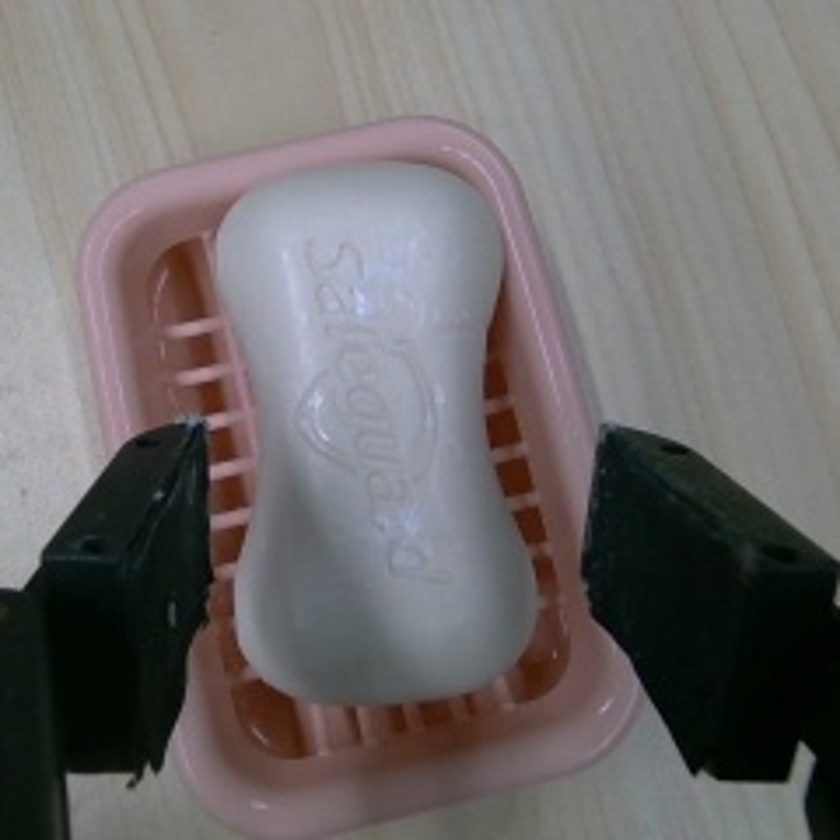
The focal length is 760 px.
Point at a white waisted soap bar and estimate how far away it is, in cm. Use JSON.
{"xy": [383, 568], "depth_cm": 11.2}
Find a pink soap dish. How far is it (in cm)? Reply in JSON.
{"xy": [295, 768], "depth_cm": 12.7}
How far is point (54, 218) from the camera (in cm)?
17.1
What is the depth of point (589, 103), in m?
0.173
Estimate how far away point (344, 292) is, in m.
0.117
